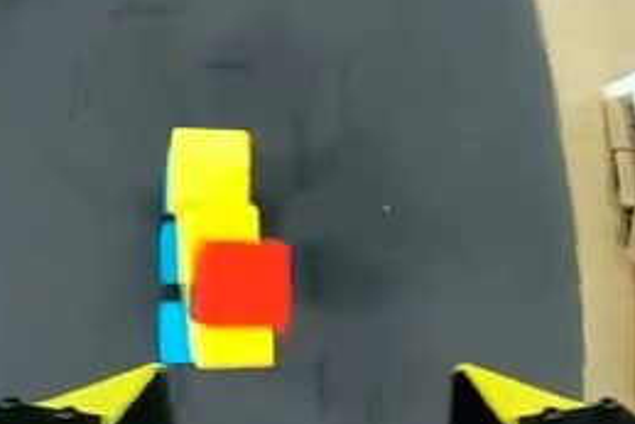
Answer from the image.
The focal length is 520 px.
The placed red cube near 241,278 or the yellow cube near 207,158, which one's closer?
the placed red cube
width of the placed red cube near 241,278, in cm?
roughly 3.2 cm
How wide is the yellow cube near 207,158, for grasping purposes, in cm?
roughly 3.3 cm
